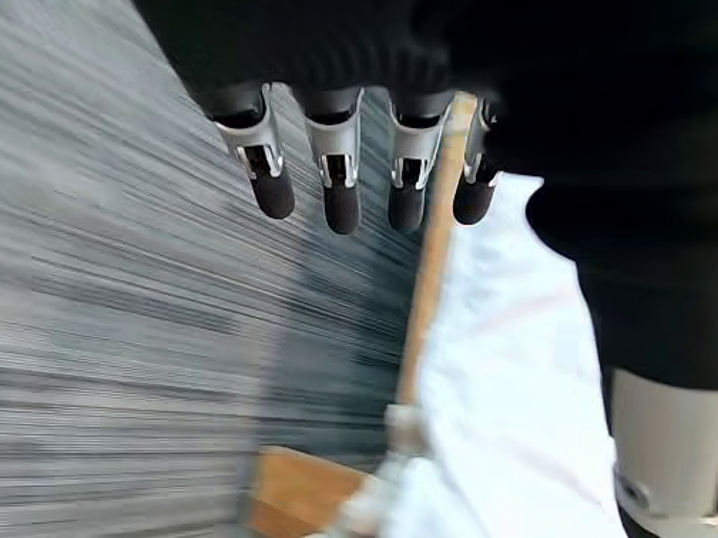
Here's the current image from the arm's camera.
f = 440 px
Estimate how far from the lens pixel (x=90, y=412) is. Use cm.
approximately 56.8 cm
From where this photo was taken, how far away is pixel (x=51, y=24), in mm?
approximately 567 mm
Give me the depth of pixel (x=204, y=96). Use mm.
approximately 101 mm
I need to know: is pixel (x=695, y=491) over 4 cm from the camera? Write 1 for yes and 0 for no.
1
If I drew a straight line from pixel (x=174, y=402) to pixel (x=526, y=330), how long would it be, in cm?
approximately 48.6 cm
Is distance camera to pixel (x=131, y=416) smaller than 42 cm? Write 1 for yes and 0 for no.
0
